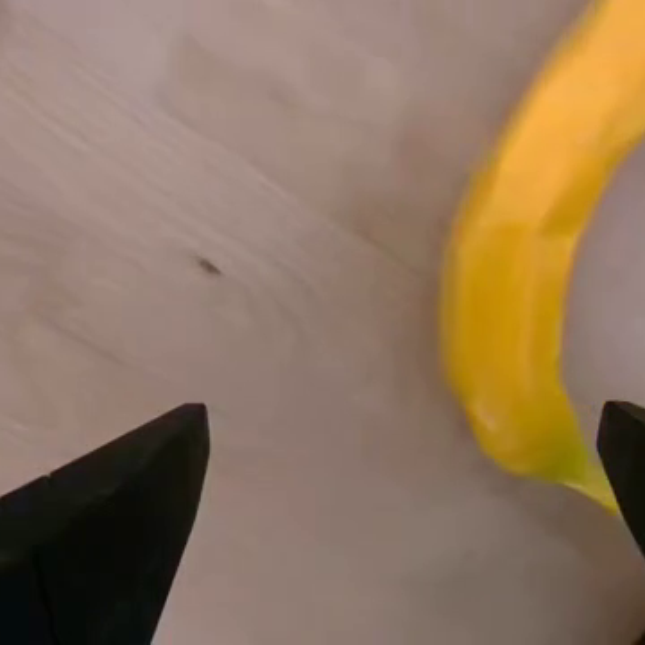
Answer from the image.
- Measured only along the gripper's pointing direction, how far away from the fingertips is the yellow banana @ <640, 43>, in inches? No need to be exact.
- Looks like 2in.
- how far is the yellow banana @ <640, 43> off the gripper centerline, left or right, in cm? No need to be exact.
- 6cm right to line up with the yellow banana @ <640, 43>.
